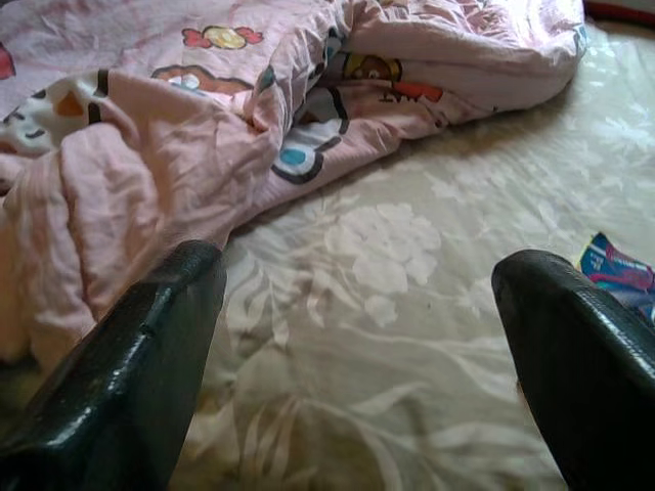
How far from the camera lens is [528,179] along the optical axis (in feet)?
1.678

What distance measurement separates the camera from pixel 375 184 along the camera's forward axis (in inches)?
18.37

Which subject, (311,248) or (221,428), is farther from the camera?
(311,248)

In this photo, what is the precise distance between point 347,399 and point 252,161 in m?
0.201

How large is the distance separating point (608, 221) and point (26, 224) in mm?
572

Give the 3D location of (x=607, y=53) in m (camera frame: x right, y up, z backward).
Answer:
(0.555, 0.378, -0.804)

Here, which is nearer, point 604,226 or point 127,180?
point 127,180

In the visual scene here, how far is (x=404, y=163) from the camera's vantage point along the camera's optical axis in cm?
50.0

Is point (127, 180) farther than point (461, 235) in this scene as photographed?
No

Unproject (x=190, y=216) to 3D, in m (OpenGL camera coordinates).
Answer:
(-0.101, 0.021, -0.306)

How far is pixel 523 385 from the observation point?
0.089 metres

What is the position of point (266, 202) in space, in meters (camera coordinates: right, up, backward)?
(-0.058, 0.041, -0.395)

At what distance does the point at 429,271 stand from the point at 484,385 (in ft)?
0.372

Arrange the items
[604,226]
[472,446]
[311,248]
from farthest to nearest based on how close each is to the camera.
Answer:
1. [604,226]
2. [311,248]
3. [472,446]

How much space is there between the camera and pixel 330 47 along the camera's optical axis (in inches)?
17.72

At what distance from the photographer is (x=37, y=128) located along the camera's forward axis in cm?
37.3

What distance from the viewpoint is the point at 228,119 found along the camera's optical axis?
1.174 feet

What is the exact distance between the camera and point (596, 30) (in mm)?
884

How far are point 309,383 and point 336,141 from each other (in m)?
0.263

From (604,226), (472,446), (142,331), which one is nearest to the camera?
(142,331)

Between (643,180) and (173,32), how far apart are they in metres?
0.684

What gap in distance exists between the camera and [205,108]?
36.5cm

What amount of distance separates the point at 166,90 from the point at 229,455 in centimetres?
31.3
